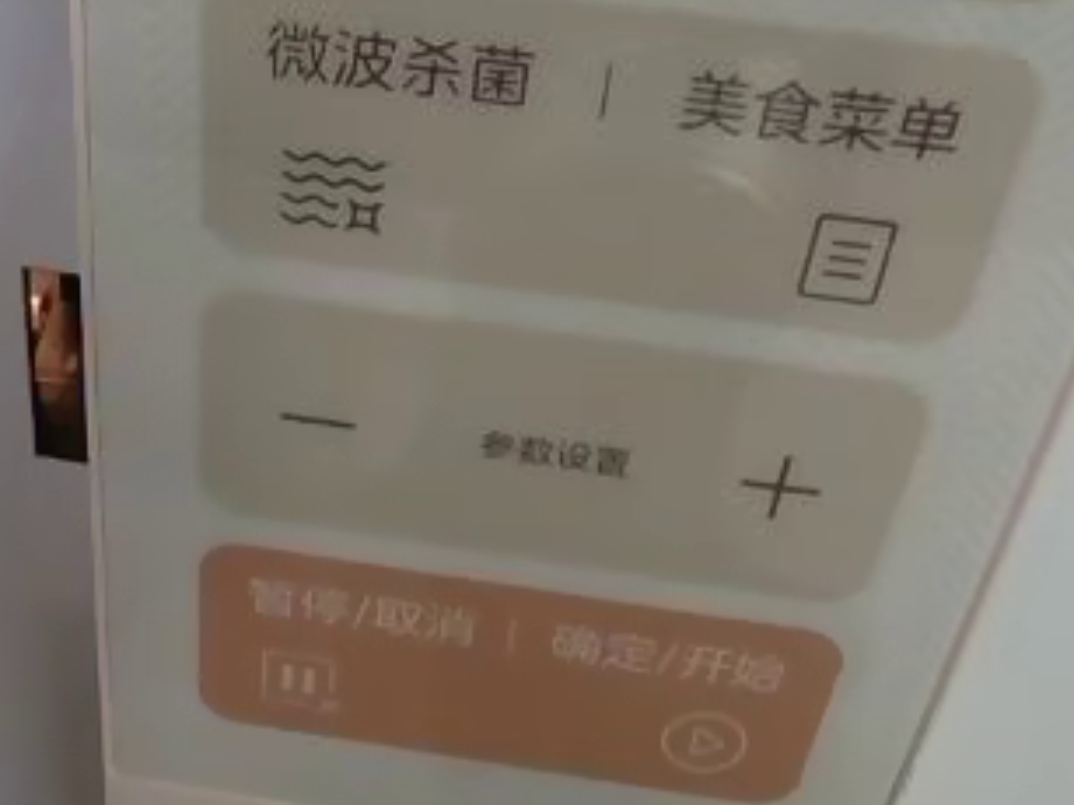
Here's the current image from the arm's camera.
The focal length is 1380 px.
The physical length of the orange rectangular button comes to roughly 0.058 m.
